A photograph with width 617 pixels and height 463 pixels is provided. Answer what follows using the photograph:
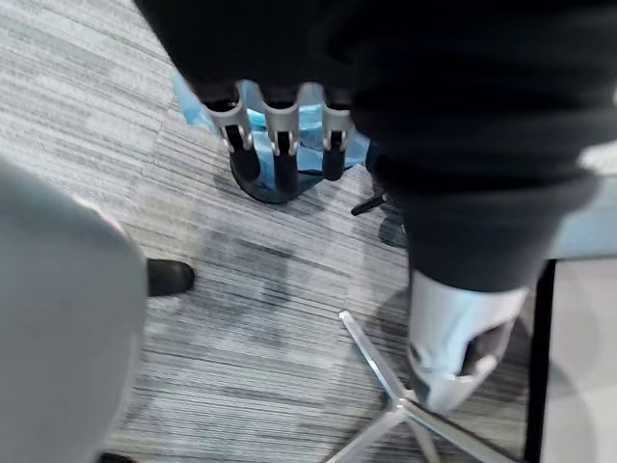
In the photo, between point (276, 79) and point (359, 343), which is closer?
point (276, 79)

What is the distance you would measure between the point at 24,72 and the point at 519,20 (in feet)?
2.419

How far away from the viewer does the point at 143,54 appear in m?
0.560

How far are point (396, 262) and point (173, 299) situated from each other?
503mm

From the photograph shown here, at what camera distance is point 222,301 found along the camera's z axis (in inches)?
22.05

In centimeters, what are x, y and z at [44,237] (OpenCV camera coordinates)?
(-16.0, -0.2, 17.0)

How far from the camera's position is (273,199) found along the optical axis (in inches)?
23.54

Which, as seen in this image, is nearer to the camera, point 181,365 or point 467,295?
point 467,295

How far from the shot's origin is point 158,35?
0.063 metres

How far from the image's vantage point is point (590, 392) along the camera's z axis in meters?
0.678

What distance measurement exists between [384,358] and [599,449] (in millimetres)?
505

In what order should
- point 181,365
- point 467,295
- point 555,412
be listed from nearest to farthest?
point 467,295 → point 181,365 → point 555,412

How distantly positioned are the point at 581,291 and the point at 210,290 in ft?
3.035

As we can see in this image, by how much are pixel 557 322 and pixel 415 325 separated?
976 millimetres

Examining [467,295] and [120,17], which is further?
[120,17]

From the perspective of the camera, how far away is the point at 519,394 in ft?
2.583

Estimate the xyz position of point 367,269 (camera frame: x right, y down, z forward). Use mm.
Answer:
(120, 70, 693)

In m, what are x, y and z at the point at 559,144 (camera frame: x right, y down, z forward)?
(0.036, -0.014, 0.043)

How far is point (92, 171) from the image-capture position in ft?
1.652

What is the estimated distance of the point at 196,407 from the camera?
520 millimetres

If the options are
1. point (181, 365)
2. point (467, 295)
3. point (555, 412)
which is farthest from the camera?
point (555, 412)

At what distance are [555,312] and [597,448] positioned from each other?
32.0 centimetres

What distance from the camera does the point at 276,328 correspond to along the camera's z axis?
59.4cm
